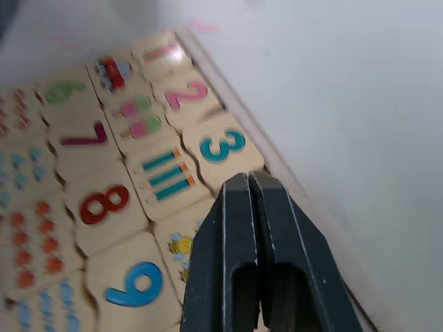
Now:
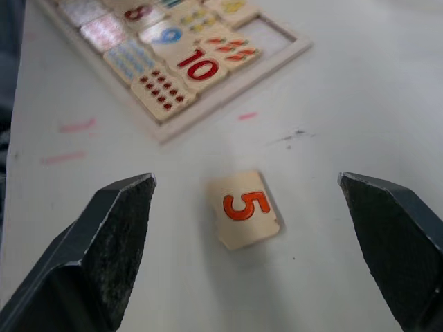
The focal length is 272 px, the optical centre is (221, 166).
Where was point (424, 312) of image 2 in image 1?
on the gripper
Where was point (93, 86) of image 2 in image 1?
out of view
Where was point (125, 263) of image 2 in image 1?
on the gripper
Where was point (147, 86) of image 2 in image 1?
out of view
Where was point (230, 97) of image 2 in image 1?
out of view
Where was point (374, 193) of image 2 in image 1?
on the gripper
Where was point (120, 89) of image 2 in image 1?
out of view
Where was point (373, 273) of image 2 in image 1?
on the gripper
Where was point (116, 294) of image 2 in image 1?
on the gripper
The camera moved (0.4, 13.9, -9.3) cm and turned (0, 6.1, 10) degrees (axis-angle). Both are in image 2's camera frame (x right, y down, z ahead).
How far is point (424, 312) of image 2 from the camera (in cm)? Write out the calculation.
In image 1: it moves with the camera, so can't triangulate
Estimated depth ~ 6.2 cm
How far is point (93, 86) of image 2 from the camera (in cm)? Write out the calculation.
In image 1: out of view, so can't triangulate
Estimated depth ~ 17.6 cm
